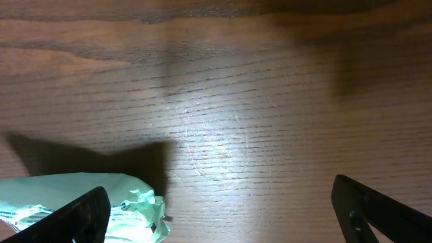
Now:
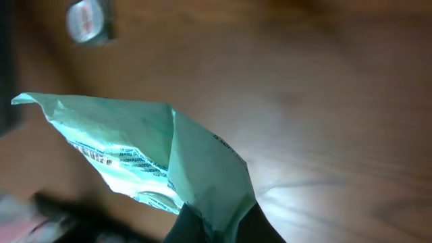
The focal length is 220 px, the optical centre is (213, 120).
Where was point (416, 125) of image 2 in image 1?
[269, 193]
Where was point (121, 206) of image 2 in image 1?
out of view
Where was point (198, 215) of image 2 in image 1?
on the gripper
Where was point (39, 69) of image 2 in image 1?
out of view
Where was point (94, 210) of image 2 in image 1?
out of view
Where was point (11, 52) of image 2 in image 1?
out of view
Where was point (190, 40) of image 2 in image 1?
out of view
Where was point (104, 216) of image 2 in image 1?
out of view
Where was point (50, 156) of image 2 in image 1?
out of view
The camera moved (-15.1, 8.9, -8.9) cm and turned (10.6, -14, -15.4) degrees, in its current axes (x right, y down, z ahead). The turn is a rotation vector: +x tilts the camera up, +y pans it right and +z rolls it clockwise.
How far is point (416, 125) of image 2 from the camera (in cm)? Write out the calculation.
Match in image 1: (269, 193)
Lens distortion: small
With the camera's turn undone = (269, 193) rotated by (-10.6, 14, 15.4) degrees = (307, 274)
Parallax in y = 274 − 125 = 149 px
Pixels from centre = 274 − 120 = 154 px
Depth = (focal length × move down − pixels from centre × move ahead) ÷ parallax = (220 × 8.9 − 154 × (-8.9)) ÷ 149 = (1958 − (-1370.6)) ÷ 149 = 3328.6 ÷ 149 = 22.3 cm
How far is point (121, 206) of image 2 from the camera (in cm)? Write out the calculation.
Match in image 1: out of view, so can't triangulate
Estimated depth ≈ 43.9 cm
